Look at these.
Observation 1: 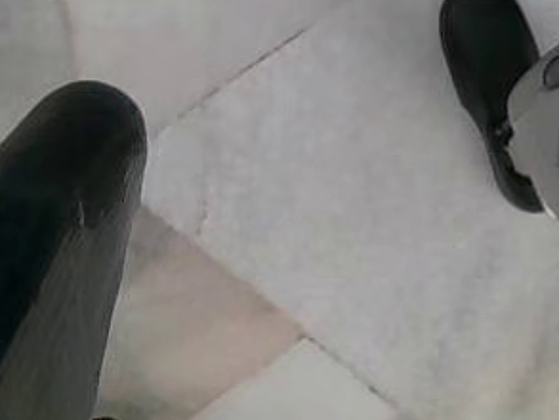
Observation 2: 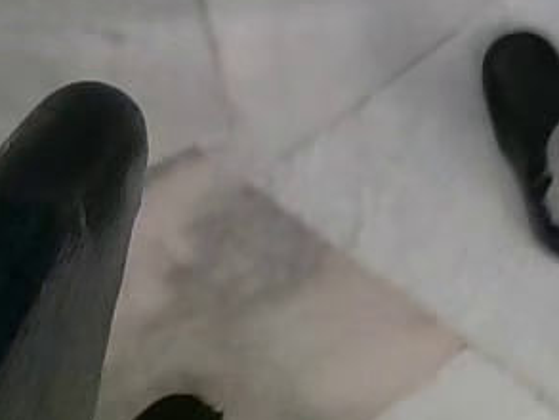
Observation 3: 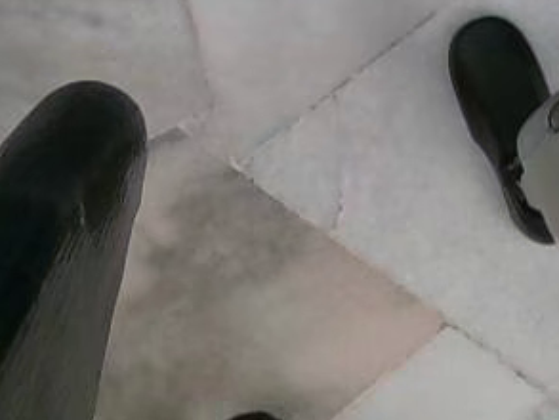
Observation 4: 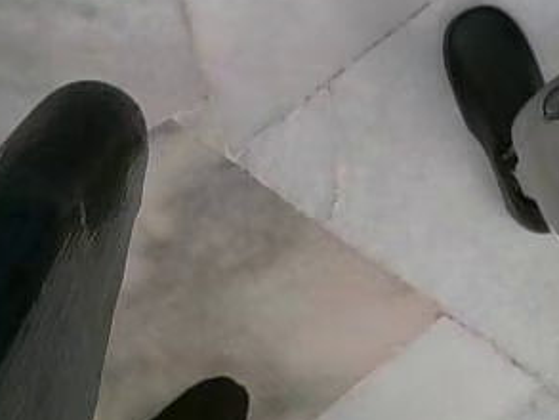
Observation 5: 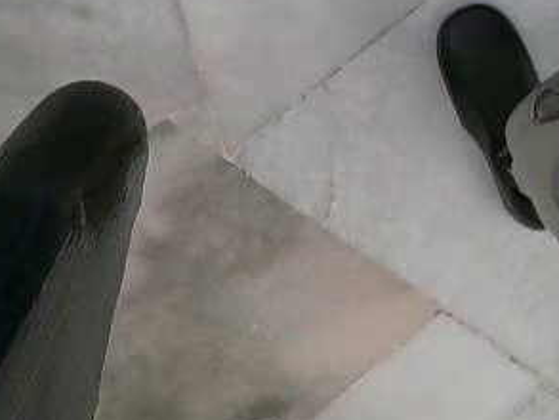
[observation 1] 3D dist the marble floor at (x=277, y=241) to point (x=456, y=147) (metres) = 0.156
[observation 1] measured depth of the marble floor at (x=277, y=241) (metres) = 0.605
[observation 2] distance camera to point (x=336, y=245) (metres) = 0.564
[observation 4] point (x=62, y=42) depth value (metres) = 0.585
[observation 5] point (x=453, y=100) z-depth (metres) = 0.565
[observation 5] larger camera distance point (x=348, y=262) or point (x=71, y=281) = point (x=348, y=262)
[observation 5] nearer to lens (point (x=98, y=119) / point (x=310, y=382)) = point (x=98, y=119)
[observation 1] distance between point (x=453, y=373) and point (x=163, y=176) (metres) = 0.274
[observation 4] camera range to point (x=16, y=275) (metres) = 0.064
